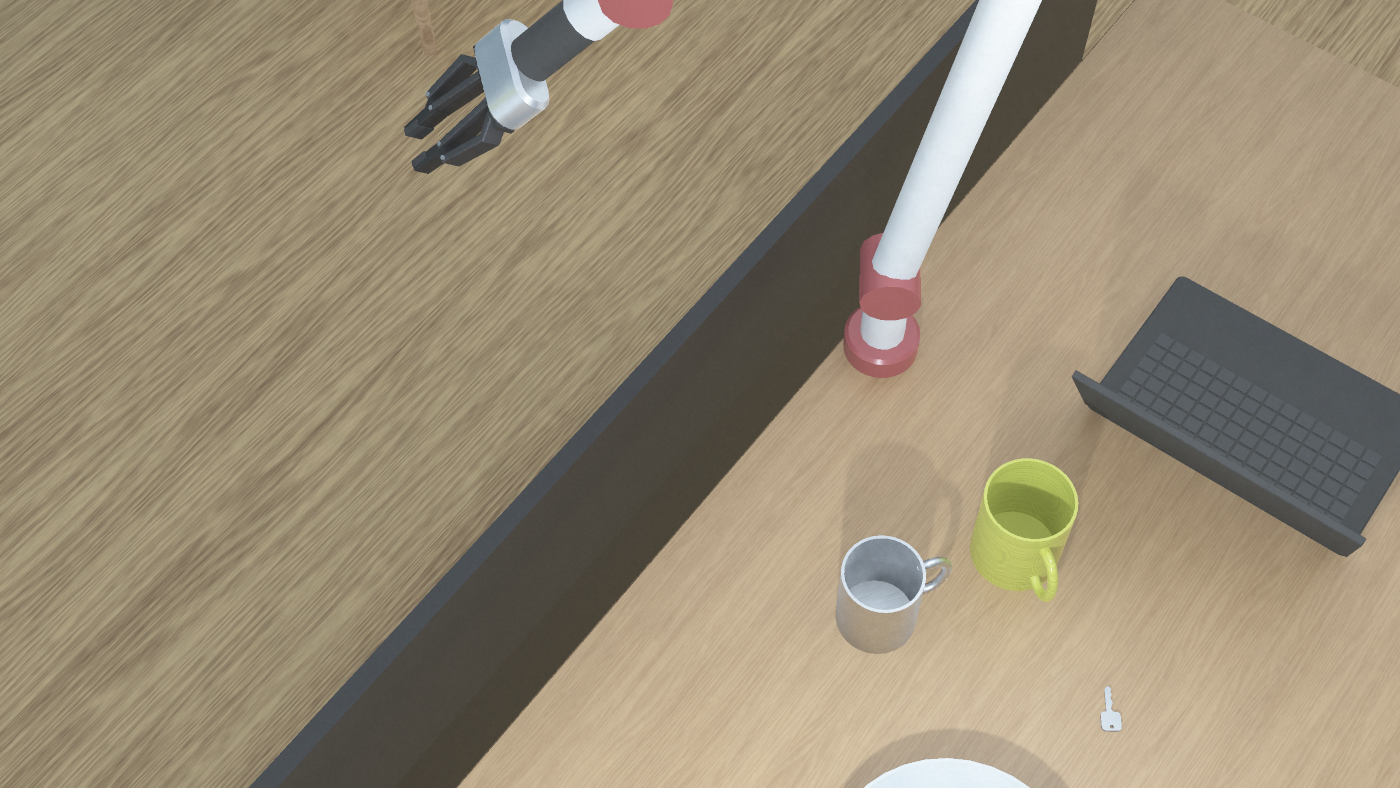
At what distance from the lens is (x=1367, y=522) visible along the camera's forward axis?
175.7cm

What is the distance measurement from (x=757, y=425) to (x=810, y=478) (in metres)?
0.277

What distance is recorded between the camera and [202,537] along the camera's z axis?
9.066ft

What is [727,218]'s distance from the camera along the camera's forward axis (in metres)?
3.077

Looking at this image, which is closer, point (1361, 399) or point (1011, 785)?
point (1011, 785)

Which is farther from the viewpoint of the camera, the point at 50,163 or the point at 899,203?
the point at 50,163

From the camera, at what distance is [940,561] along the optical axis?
1658 millimetres

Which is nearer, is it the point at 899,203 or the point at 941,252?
the point at 899,203

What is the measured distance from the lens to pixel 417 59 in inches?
129.30

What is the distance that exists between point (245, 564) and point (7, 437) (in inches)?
19.59

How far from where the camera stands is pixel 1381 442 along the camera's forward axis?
5.915 ft

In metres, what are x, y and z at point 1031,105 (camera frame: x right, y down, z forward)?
(0.452, -0.393, 2.314)

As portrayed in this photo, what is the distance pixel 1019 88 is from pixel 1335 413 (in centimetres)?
63.7

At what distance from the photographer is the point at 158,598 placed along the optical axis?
2709 millimetres

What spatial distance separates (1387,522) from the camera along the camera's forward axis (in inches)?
69.61

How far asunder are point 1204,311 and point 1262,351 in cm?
7.7

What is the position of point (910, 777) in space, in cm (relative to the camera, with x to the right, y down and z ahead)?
(19.9, 36.2, 160.3)
